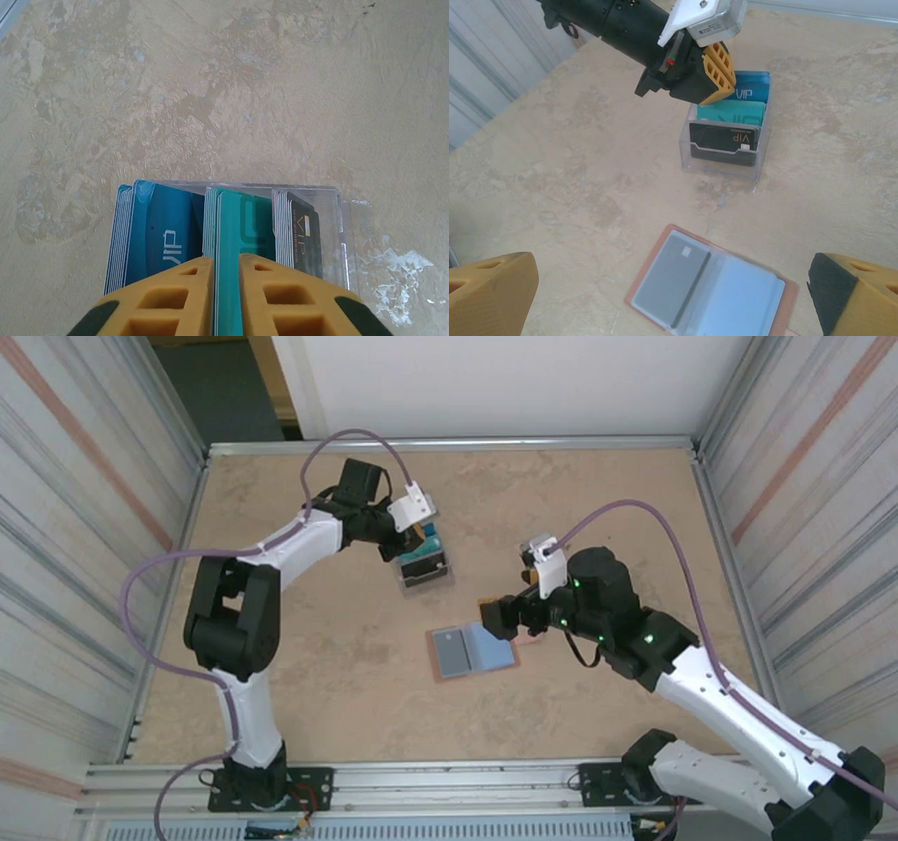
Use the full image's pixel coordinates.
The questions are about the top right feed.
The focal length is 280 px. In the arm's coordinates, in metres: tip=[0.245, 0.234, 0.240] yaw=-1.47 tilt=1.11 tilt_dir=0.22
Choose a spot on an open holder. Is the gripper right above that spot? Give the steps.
Open holder: at (730, 301)
Going straight down, the gripper lands at: (731, 331)
Error right in the image ≈ 0.003 m
Error up in the image ≈ 0.026 m
Image right, in the arm's axes = (cos(yaw), sin(yaw)) = (cos(-1.47), sin(-1.47)) = (0.101, -0.995)
Image up, in the arm's axes = (-sin(yaw), cos(yaw)) = (0.995, 0.101)
Move = error right * image right + error up * image up = 0.003 * (0.101, -0.995) + 0.026 * (0.995, 0.101) = (0.026, 0.000) m
New position = tip + move = (0.245, 0.234) + (0.026, 0.000) = (0.271, 0.234) m
Length of the move = sqrt(0.026^2 + 0.000^2) = 0.026 m
Lined up (within 0.02 m)? 0.026 >= 0.02, so no
